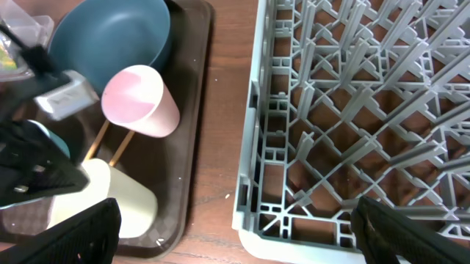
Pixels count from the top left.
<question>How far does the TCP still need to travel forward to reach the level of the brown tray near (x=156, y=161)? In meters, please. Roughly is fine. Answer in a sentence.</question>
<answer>To be level with the brown tray near (x=156, y=161), the gripper must still advance 0.21 meters.</answer>
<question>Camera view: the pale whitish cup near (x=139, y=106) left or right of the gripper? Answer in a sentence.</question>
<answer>The side of the gripper that the pale whitish cup near (x=139, y=106) is on is the left.</answer>
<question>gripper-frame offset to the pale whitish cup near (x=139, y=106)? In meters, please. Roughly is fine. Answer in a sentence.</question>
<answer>The hand-frame displacement from the fingertips to the pale whitish cup near (x=139, y=106) is 0.12 meters to the left, 0.03 meters down and 0.22 meters forward.</answer>
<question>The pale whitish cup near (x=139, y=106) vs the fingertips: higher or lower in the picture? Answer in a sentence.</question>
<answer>The pale whitish cup near (x=139, y=106) is higher in the picture.</answer>
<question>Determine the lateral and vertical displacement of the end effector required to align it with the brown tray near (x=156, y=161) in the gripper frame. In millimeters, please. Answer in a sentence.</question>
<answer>In the gripper frame, pointing the fingers straight at the brown tray near (x=156, y=161) calls for a shift of 108 millimeters to the left and 106 millimeters down.</answer>
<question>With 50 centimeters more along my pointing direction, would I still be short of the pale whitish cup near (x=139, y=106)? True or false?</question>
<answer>false</answer>
